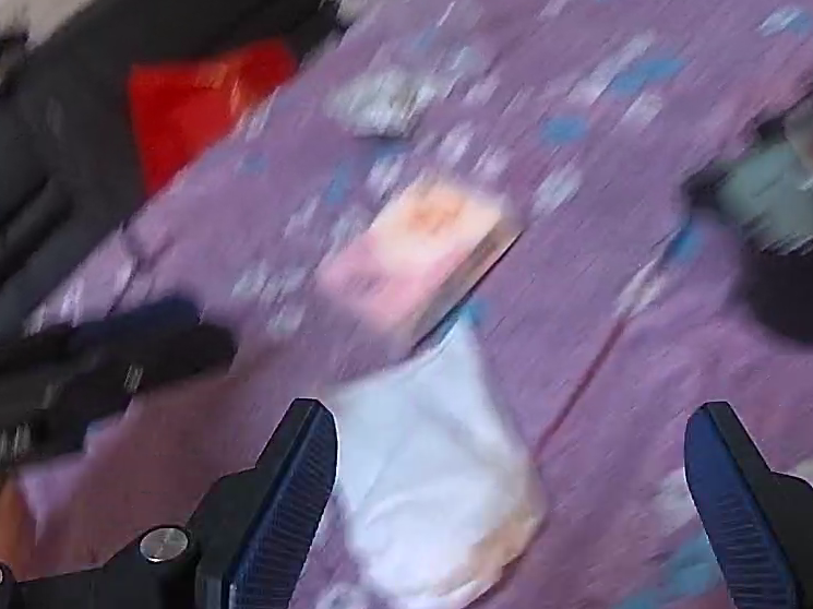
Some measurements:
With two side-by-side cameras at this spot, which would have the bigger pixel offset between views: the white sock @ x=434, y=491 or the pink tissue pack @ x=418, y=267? the white sock
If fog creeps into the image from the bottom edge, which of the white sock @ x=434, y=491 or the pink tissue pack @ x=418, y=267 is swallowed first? the white sock
